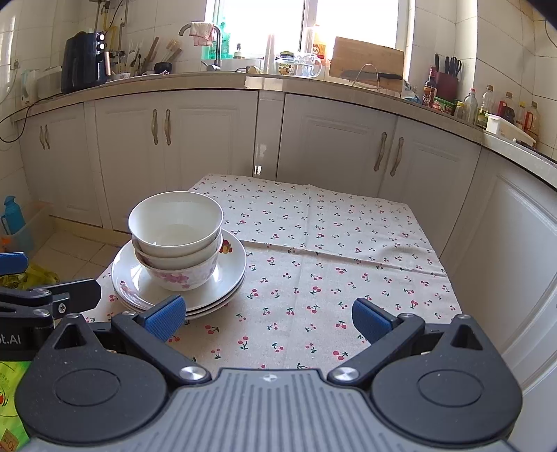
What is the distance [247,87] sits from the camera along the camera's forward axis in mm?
721

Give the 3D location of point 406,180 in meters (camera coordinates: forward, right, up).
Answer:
(0.829, 0.495, 0.209)

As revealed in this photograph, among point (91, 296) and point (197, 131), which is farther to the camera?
point (197, 131)

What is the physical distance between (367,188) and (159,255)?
2.654 feet

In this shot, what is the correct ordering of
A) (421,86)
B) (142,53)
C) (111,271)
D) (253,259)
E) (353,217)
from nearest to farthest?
(111,271), (253,259), (353,217), (421,86), (142,53)

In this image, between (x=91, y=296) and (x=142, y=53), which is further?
(x=142, y=53)

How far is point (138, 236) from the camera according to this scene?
0.261 meters

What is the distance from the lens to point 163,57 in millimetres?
1105

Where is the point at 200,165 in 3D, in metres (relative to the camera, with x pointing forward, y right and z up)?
(0.941, -0.265, 0.278)

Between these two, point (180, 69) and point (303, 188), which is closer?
point (303, 188)

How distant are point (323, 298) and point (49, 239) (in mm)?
1734

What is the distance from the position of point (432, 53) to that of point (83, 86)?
1743 mm

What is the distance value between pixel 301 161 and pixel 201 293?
685mm

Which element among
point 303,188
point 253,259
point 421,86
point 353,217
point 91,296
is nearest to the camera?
point 91,296

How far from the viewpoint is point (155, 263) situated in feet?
0.839

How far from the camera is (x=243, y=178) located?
2.216ft

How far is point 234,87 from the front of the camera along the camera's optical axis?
0.728m

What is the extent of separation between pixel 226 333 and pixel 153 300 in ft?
0.328

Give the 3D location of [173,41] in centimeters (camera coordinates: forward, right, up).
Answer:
(104.9, -52.6, 108.2)

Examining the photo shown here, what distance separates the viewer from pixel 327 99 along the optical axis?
736mm

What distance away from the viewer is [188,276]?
27.3 cm

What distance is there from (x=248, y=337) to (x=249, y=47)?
4.606ft

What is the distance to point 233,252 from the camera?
35.6 cm
